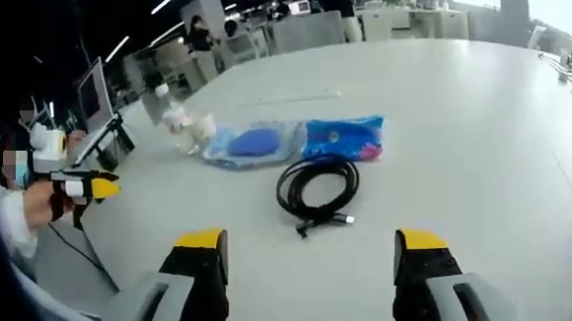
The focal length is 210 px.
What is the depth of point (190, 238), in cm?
8.7
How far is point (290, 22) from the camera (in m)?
1.17
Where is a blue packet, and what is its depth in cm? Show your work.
Pixel: (352, 139)
Edge pixels: (306, 137), (381, 137)
Size in pixels = 381 − 306 = 75 px
Physical size ≈ 12.5 cm
Depth = focal length × physical size / size in pixels = 210 × 12.5 / 75 = 35.0 cm
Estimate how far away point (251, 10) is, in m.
3.18
